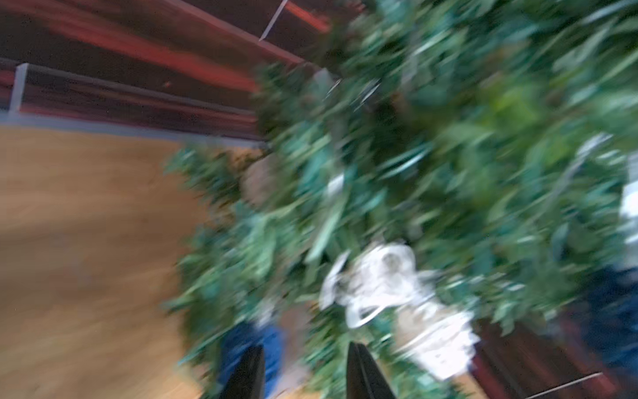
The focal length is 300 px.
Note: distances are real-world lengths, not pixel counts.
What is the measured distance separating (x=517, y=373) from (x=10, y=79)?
30.16 inches

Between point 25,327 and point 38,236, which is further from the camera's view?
point 38,236

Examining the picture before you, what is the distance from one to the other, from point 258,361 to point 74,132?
1.118 feet

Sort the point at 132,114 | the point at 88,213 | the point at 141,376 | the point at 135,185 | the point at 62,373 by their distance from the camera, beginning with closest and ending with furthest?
1. the point at 62,373
2. the point at 141,376
3. the point at 88,213
4. the point at 135,185
5. the point at 132,114

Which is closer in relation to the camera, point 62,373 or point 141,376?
point 62,373

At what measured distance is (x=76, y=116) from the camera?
12.33 inches

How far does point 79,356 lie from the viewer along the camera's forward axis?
0.641ft

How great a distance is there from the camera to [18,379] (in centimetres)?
17.0

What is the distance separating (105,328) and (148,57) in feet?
0.852

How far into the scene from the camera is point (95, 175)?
0.931 ft

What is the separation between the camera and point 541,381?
50.9 cm

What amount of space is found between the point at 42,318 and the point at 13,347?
20mm

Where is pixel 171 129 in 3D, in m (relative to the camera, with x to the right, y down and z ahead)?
(-0.207, -0.092, 0.403)

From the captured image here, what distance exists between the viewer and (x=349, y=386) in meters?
0.078

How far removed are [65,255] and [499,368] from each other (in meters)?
0.639

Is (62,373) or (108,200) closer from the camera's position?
(62,373)

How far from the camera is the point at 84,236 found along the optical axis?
0.244 metres

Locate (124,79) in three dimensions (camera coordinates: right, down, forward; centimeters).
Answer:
(-21.9, -12.7, 31.8)

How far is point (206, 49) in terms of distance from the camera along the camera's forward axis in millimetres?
352

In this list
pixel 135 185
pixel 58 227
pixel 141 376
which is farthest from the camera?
pixel 135 185

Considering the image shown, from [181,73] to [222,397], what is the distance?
37.4 centimetres

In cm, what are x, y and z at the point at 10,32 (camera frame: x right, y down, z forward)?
(-25.7, -13.0, 22.8)

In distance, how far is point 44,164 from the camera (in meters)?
0.257
